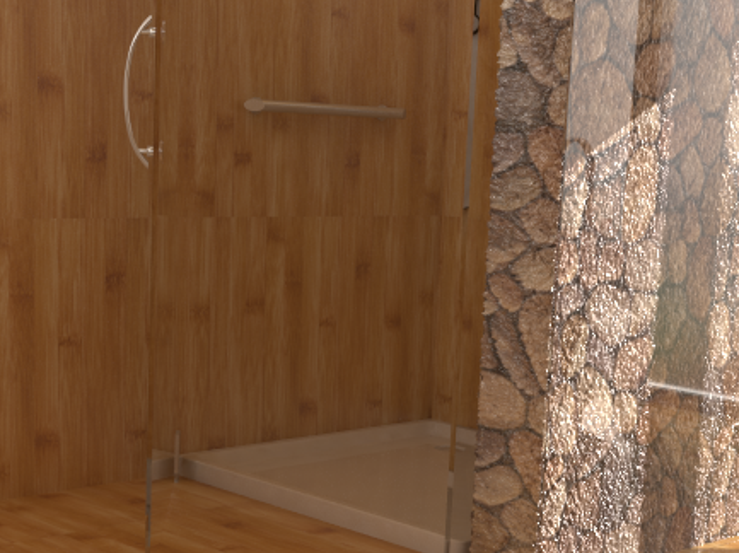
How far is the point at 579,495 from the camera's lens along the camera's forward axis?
3.01 meters

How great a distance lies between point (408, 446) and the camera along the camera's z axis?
427cm

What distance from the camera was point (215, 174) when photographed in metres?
3.88

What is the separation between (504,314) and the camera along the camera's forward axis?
2983 mm

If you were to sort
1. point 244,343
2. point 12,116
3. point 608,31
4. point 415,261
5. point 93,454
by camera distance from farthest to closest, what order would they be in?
1. point 415,261
2. point 244,343
3. point 93,454
4. point 12,116
5. point 608,31

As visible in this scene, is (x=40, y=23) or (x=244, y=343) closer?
(x=40, y=23)

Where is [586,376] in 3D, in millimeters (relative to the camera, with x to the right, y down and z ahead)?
(429, 198, 2983)

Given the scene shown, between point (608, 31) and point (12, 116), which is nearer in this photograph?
point (608, 31)

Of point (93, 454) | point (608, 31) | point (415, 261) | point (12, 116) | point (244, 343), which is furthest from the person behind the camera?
point (415, 261)

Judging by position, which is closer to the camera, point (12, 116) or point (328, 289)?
point (12, 116)

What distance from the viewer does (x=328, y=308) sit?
4193mm

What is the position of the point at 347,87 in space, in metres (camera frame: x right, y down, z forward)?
(-0.06, -0.51, 4.16)

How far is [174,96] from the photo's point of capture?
326cm

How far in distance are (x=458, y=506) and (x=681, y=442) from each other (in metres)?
0.53

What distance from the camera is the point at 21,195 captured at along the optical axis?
349 cm

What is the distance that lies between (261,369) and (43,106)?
95 cm

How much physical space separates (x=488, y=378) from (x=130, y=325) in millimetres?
1099

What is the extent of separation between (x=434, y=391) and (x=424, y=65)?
0.96m

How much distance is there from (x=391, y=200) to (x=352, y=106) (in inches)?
13.3

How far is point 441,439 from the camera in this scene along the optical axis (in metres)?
4.39

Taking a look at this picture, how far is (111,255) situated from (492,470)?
46.3 inches

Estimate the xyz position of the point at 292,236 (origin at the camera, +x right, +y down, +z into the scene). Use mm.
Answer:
(-206, -106, 4075)

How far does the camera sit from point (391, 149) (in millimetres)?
4301
